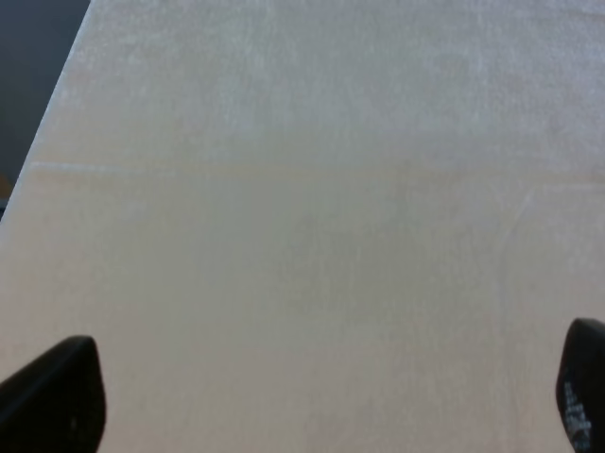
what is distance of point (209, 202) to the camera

42.7 cm

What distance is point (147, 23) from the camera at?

55.3 cm

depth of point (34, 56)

98.3 cm

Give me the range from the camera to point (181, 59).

51.7 cm

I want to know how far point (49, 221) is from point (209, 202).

11.4 cm

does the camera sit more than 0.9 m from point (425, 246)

no

